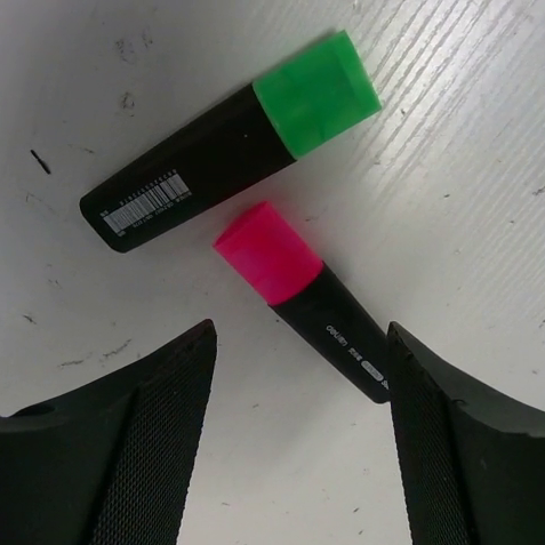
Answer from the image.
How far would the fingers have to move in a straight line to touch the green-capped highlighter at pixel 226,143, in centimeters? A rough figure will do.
approx. 6 cm

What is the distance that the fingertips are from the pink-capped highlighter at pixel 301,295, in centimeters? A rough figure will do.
approx. 2 cm

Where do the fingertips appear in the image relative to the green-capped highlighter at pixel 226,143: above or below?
below

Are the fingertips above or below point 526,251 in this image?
below

